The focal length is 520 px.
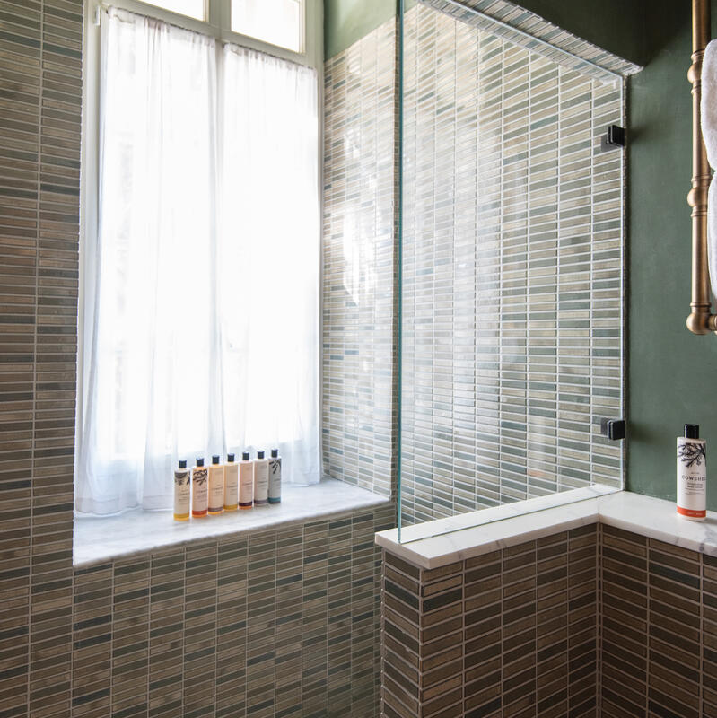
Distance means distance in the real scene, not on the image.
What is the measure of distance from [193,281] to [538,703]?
1.67 m

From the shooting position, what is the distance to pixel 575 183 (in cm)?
129

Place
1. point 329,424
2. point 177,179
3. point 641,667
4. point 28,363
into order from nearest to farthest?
point 641,667 < point 28,363 < point 177,179 < point 329,424

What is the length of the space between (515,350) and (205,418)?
1226 mm

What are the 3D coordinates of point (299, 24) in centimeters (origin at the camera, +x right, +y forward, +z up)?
(-26, 227, 145)

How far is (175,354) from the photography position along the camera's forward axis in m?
1.91

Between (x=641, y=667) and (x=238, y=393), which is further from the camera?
(x=238, y=393)

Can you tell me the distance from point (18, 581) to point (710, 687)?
151 cm

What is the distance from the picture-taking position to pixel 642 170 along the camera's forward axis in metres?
1.29

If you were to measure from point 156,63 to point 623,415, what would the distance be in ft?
6.30

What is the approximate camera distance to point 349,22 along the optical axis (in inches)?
85.2

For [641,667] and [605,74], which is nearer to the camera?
[641,667]

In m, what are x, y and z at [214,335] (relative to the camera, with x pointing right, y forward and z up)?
(-0.56, 2.02, 0.09)

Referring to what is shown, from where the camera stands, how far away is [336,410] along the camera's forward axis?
88.6 inches

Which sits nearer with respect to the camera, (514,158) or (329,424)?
(514,158)

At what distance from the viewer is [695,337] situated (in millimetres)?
1191

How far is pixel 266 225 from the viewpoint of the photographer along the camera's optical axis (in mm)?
2143

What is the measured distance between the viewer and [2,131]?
1.27 m

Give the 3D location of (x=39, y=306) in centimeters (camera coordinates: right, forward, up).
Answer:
(-80, 131, 13)

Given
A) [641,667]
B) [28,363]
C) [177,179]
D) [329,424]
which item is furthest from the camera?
[329,424]

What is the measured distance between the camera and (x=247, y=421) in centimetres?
211

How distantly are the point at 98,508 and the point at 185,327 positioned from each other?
69cm

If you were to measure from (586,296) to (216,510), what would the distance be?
1.35m
